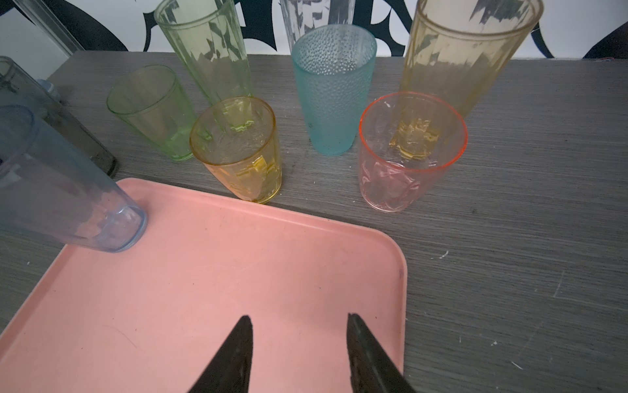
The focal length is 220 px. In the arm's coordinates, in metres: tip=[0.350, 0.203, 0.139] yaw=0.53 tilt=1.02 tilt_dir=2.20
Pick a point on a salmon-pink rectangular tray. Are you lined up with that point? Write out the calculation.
Salmon-pink rectangular tray: at (125, 321)
Where the gripper would land if it went straight down: (321, 332)
Error right in the image ≈ -0.200 m
Error up in the image ≈ 0.011 m
Image right, in the arm's axes = (cos(yaw), sin(yaw)) = (cos(0.53), sin(0.53)) = (0.863, 0.506)
Image up, in the arm's axes = (-sin(yaw), cos(yaw)) = (-0.506, 0.863)
Move = error right · image right + error up · image up = -0.200 · (0.863, 0.506) + 0.011 · (-0.506, 0.863) = (-0.178, -0.092) m
Target = tip + move = (0.350, 0.203) + (-0.178, -0.092) = (0.172, 0.111) m
Distance to move = √((-0.178)² + (-0.092)²) = 0.200 m
Lined up (within 0.02 m)? 0.200 ≥ 0.02, so no
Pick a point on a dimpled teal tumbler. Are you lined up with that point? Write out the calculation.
Dimpled teal tumbler: at (334, 52)
Where the gripper would land if it went straight down: (321, 332)
Error right in the image ≈ 0.036 m
Error up in the image ≈ 0.240 m
Image right, in the arm's axes = (cos(yaw), sin(yaw)) = (cos(0.53), sin(0.53)) = (0.863, 0.506)
Image up, in the arm's axes = (-sin(yaw), cos(yaw)) = (-0.506, 0.863)
Move = error right · image right + error up · image up = 0.036 · (0.863, 0.506) + 0.240 · (-0.506, 0.863) = (-0.090, 0.225) m
Target = tip + move = (0.350, 0.203) + (-0.090, 0.225) = (0.260, 0.428) m
Distance to move = √((-0.090)² + 0.225²) = 0.242 m
Lined up (within 0.02 m)? 0.242 ≥ 0.02, so no
